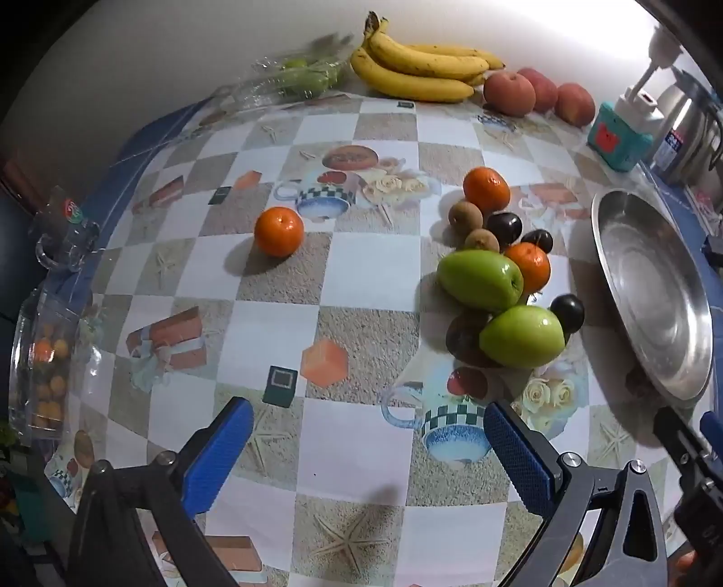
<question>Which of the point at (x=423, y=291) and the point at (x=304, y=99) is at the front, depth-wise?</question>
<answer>The point at (x=423, y=291).</answer>
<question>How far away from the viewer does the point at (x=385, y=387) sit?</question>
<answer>6.7 inches.</answer>
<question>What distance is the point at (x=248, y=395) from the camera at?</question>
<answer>6.6 inches.</answer>
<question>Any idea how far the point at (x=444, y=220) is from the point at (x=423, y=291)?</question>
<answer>2.8 inches.</answer>
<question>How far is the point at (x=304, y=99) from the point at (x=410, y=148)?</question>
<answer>6.9 inches.</answer>
